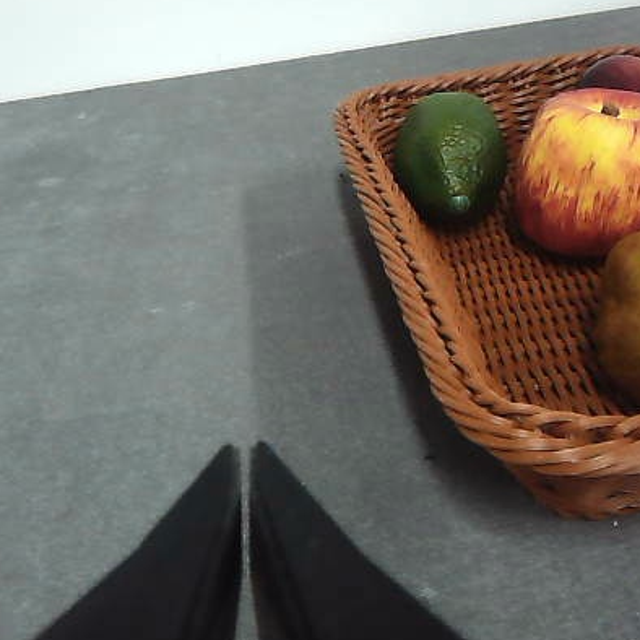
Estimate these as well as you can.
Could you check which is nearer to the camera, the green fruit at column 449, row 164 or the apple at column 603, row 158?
the apple
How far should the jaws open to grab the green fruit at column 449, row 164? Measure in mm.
approximately 53 millimetres
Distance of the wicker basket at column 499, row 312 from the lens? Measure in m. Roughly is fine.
approximately 0.32 metres
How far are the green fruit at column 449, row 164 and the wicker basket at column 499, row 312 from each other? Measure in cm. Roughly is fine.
approximately 8 centimetres
